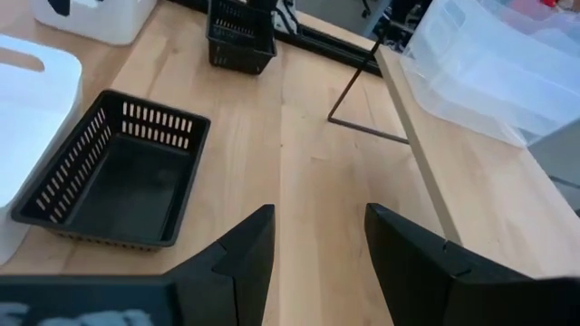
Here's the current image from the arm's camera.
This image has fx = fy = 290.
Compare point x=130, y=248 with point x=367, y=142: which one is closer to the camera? Point x=130, y=248.
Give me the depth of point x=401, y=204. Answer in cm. Around 44.0 cm.
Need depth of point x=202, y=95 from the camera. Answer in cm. Around 42.3 cm.
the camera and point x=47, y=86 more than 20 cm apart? Yes.
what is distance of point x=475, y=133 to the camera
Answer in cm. Around 34.1 cm.
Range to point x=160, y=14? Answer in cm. Around 50.6 cm.
